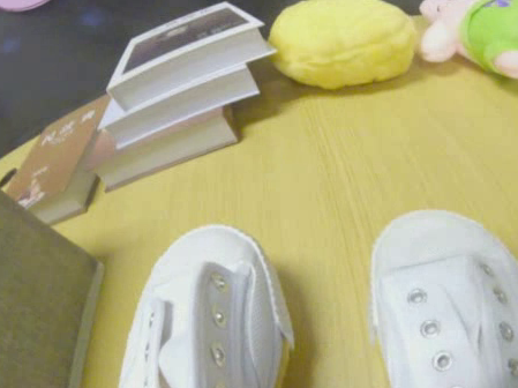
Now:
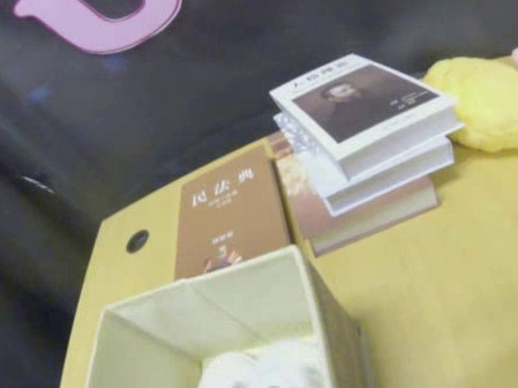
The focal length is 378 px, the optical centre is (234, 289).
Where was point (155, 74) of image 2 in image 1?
[55, 27]
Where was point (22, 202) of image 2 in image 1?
out of view
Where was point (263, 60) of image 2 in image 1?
[156, 12]
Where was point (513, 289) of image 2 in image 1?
[276, 234]
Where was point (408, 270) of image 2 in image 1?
[170, 208]
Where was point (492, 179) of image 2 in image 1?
[317, 117]
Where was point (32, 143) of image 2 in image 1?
out of view
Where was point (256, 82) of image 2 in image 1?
hidden
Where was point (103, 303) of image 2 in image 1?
out of view
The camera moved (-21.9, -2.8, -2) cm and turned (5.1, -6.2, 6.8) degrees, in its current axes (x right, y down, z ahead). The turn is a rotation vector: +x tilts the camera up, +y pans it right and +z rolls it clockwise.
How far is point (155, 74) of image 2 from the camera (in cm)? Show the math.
Same point in image 1: (55, 27)
Lens distortion: too large to triangulate
Depth by eye: about 65.0 cm
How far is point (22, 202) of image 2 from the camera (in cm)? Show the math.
Same point in image 1: out of view, so can't triangulate
Depth by eye: about 81.2 cm
